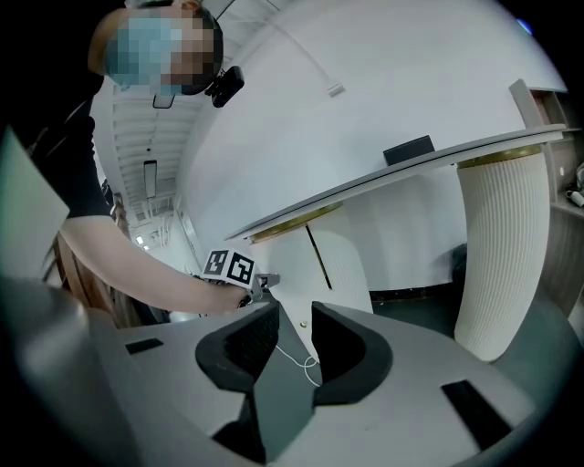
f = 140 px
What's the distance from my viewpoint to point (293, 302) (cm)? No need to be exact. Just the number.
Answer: 45
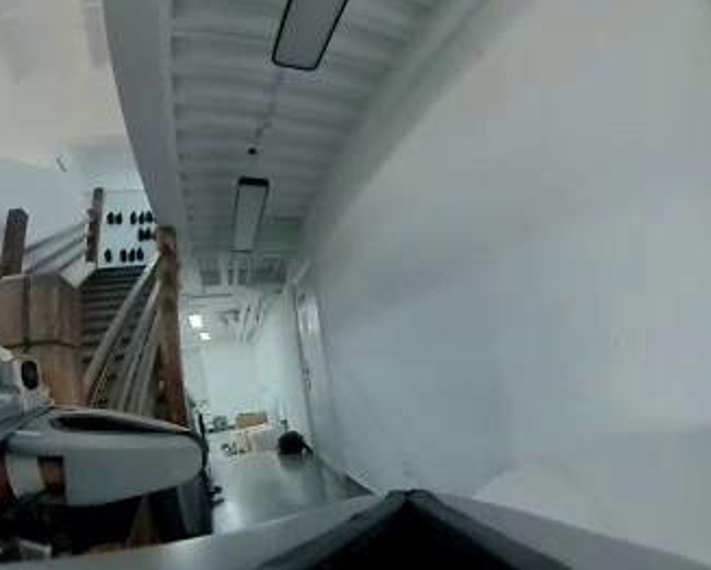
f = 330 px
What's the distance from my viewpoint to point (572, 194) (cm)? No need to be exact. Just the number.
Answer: 79
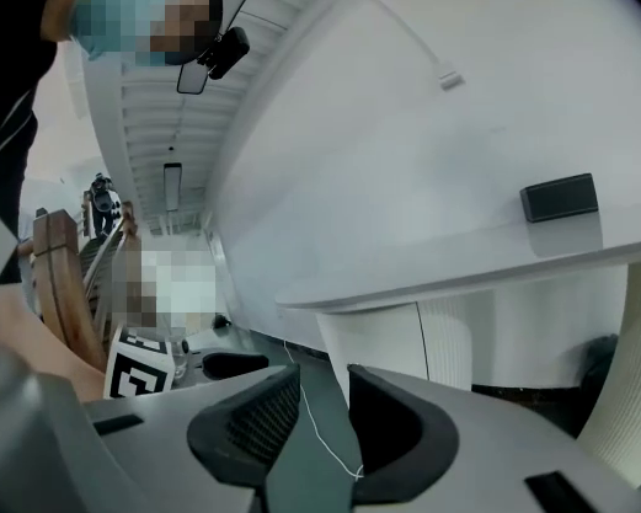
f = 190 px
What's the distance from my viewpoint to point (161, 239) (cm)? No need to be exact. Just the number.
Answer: 348
